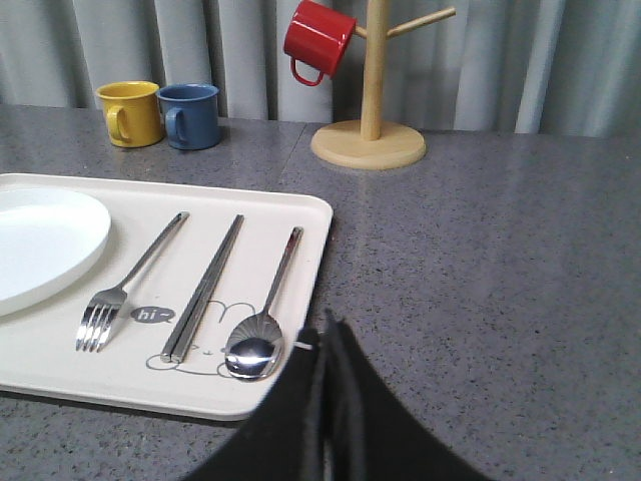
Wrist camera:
<question>does the camera sit more than 23 inches from the printed bunny drawing near [205, 346]</question>
<answer>No.</answer>
<question>I want to know how far the printed bunny drawing near [205, 346] is from the spot at pixel [215, 114].</question>
<answer>14.9 inches.</answer>
<question>how about the spot at pixel [535, 47], is it farther than 50 inches from the camera</question>
<answer>No.</answer>
<question>The spot at pixel [304, 436] and the spot at pixel [215, 114]: which is further from the camera?</question>
<answer>The spot at pixel [215, 114].</answer>
<question>Which sits closer to the camera, the spot at pixel [282, 215] or the spot at pixel [203, 298], in this frame?</question>
<answer>The spot at pixel [203, 298].</answer>
<question>What depth does the camera see the spot at pixel [323, 148] at?</question>
<answer>24.0 inches.</answer>
